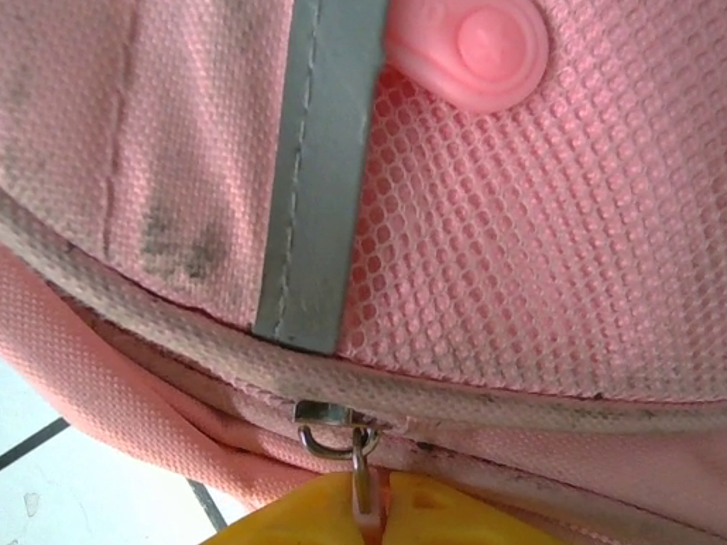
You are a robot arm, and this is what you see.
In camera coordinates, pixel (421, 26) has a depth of 78 mm.
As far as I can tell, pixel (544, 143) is 78 mm from the camera.
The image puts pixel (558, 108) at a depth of 78 mm.
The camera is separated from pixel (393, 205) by 83 mm.
